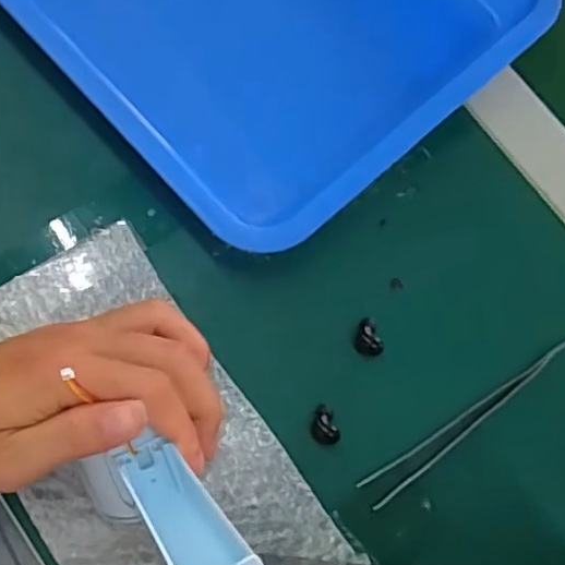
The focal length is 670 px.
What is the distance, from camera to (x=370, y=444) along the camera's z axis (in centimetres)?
36.2

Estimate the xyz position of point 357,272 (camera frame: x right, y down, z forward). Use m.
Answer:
(0.041, -0.005, 0.389)

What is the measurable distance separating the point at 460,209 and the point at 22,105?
0.269 metres

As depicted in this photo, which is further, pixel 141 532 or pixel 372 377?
pixel 372 377

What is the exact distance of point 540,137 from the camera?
0.437 meters

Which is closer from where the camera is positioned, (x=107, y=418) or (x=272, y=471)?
(x=107, y=418)

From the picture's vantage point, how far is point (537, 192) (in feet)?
1.414

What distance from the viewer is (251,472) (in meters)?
0.339

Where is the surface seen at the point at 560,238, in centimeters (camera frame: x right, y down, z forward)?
(16.3, -2.5, 43.0)

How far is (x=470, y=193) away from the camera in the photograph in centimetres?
42.4

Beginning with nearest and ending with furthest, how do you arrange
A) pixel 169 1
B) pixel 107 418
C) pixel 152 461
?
pixel 107 418 < pixel 152 461 < pixel 169 1

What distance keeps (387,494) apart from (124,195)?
21.7 cm

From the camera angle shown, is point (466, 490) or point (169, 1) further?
point (169, 1)

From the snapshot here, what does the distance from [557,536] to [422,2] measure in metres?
0.342

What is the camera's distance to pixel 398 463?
1.184 ft

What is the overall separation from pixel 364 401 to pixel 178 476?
12.2cm

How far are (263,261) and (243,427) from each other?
96mm

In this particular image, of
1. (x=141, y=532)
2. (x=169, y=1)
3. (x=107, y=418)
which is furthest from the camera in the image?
(x=169, y=1)

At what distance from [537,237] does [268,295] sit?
0.168 metres

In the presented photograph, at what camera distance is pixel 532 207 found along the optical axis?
1.411 ft

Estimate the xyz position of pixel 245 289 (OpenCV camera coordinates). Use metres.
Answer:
(-0.022, 0.004, 0.382)

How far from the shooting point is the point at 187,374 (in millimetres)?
286

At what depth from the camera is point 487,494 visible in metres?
0.374
